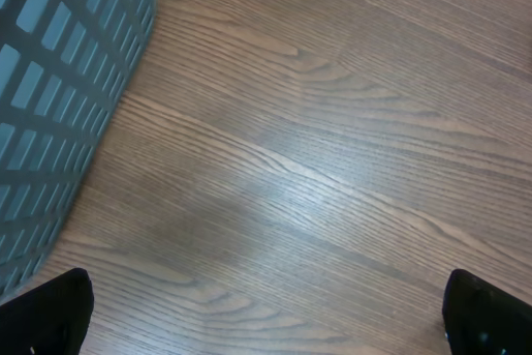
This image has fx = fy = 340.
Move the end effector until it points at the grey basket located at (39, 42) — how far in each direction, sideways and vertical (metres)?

To point right at the grey basket, I need to shift 0.119m left and 0.055m up.

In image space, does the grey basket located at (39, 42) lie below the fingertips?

No.

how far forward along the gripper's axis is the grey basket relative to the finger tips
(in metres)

The fingertips would come level with the grey basket after a forward move of 0.118m.

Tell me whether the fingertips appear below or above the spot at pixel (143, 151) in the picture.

In the picture, the fingertips are below the spot at pixel (143, 151).

